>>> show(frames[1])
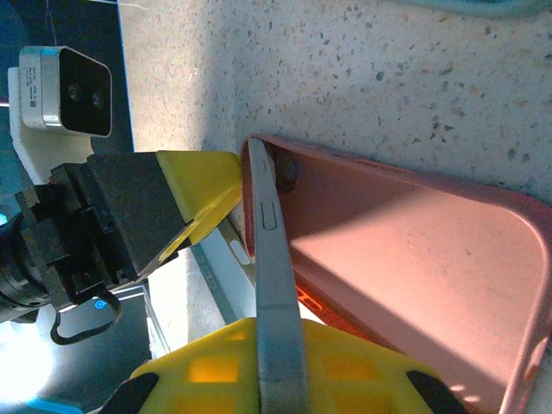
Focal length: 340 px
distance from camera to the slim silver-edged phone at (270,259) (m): 0.082
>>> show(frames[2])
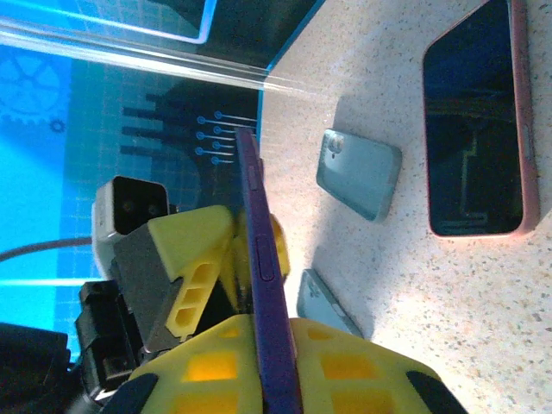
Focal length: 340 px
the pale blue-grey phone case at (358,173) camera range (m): 0.359
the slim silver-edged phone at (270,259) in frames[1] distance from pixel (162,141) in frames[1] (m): 0.336
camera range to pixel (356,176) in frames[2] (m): 0.363
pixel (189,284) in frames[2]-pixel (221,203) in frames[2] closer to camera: pixel (189,284) in frames[2]
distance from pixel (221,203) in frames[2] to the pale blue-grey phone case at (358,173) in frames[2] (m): 0.511
